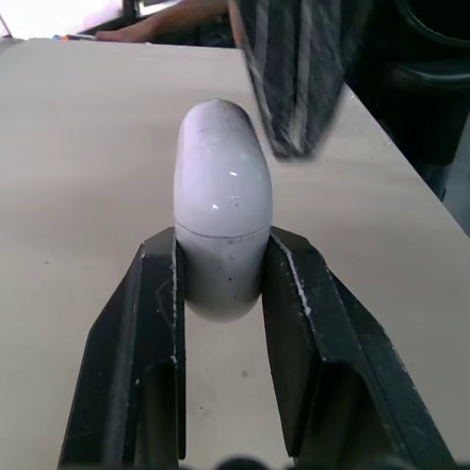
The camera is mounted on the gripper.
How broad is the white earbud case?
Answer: 19 millimetres
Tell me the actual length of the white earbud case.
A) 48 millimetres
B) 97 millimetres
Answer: A) 48 millimetres
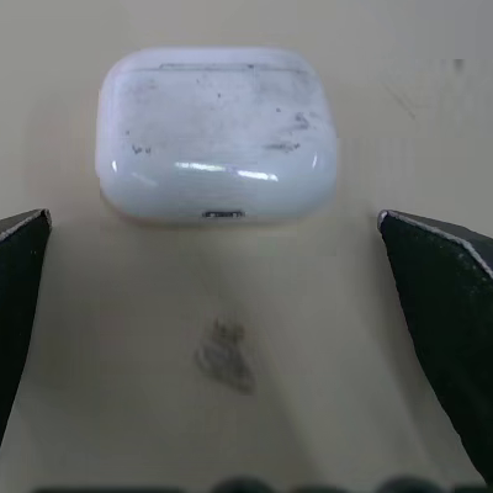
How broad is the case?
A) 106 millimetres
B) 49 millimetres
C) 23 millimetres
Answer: B) 49 millimetres
